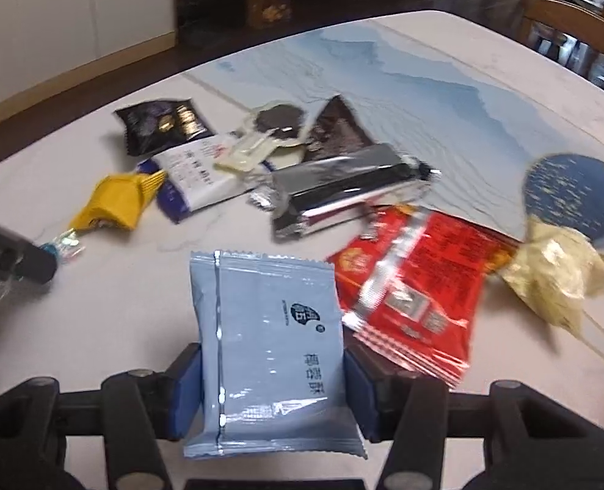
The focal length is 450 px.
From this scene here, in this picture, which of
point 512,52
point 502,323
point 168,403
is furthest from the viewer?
point 512,52

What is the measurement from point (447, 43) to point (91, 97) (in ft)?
5.335

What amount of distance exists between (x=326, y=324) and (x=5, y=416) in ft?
0.337

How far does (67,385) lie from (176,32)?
2199 mm

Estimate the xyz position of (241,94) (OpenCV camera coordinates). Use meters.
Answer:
(-0.054, -0.137, 0.397)

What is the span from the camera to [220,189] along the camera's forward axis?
291mm

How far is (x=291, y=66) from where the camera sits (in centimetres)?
44.5

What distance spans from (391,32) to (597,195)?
33.3 centimetres

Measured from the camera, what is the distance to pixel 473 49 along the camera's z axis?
1.782 ft

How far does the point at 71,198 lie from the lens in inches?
11.39

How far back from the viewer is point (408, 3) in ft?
9.420

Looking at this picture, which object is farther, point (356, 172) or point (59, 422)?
point (356, 172)

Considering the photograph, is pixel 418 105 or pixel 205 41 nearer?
pixel 418 105

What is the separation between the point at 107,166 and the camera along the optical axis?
31.6cm

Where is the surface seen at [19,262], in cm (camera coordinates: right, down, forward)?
(-11.1, 0.7, 15.4)

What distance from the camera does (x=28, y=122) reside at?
5.172 feet

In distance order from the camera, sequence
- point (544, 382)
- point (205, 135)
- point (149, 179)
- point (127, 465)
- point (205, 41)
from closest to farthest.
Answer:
point (127, 465), point (544, 382), point (149, 179), point (205, 135), point (205, 41)

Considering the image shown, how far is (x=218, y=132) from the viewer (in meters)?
0.355

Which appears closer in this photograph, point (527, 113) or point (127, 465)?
point (127, 465)

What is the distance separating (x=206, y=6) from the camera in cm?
211.3

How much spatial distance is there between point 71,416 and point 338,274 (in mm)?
173

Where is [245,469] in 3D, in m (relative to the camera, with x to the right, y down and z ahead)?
(-0.024, 0.100, 0.185)

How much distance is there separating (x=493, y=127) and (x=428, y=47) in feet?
0.595
